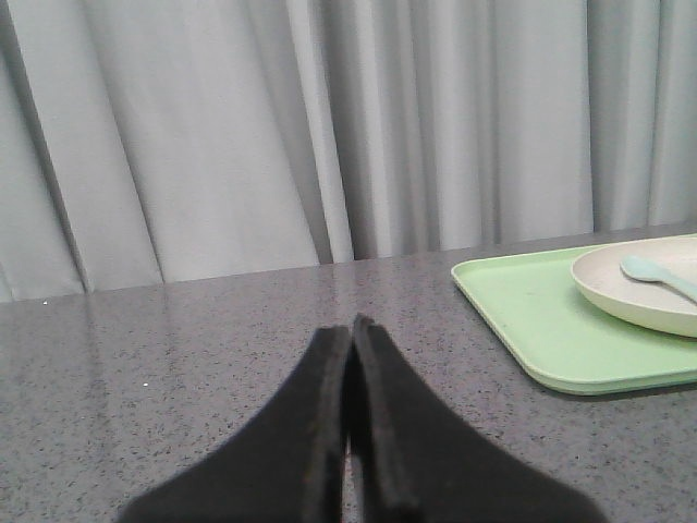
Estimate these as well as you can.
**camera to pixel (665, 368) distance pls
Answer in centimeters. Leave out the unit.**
33.7

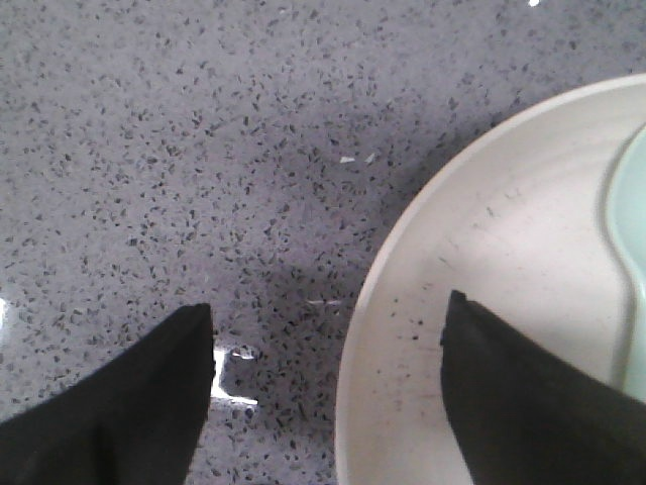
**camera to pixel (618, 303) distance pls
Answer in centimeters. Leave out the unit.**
15.8

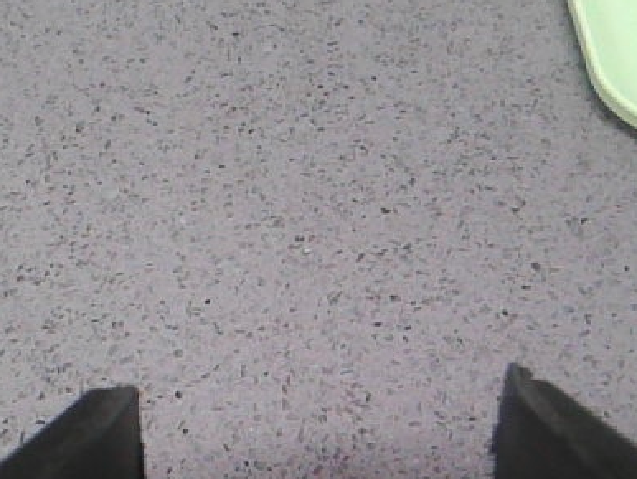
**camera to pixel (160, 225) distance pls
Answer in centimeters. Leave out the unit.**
27.3

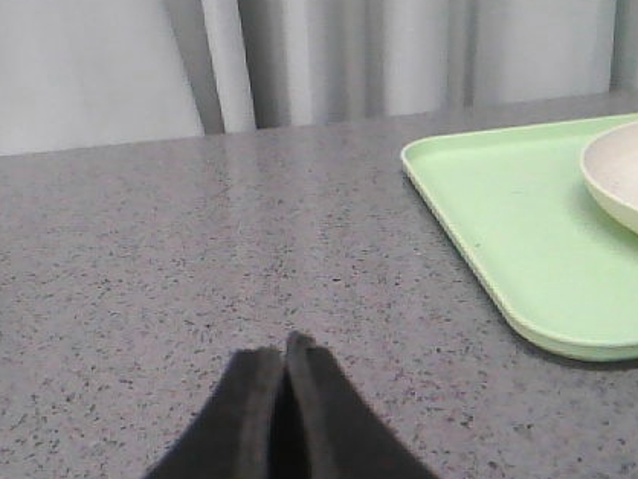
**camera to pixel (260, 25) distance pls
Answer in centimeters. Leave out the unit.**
60.9

